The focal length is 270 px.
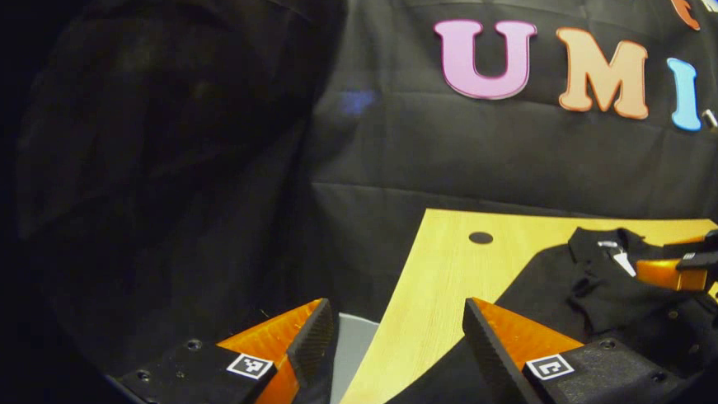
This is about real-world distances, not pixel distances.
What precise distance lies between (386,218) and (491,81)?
0.605 metres

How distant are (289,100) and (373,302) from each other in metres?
0.938

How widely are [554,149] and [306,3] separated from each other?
33.00 inches

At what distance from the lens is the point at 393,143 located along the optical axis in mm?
798

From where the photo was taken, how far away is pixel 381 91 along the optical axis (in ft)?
2.515

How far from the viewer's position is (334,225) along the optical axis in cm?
91.6

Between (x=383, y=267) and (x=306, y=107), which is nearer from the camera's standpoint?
(x=306, y=107)

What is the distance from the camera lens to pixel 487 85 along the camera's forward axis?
0.619m

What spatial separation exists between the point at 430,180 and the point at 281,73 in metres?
0.555

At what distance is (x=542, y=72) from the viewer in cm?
51.7

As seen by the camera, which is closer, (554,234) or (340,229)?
(554,234)

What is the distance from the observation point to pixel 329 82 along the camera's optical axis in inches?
30.24

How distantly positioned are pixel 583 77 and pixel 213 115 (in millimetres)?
905

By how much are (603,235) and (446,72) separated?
0.668m

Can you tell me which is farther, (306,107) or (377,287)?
(377,287)

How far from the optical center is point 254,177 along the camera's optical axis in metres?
0.519

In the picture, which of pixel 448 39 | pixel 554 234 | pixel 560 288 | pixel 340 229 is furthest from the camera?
pixel 340 229

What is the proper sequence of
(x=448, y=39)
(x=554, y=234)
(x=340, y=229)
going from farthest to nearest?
(x=340, y=229), (x=448, y=39), (x=554, y=234)

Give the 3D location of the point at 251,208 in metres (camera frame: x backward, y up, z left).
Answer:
(-0.510, -0.017, 0.225)

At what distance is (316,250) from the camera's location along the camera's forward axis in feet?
2.906

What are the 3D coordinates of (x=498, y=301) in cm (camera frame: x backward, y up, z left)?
(-29.6, -15.9, -18.3)

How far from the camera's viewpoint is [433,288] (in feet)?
1.126

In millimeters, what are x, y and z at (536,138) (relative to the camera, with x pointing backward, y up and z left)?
(-605, 204, -505)
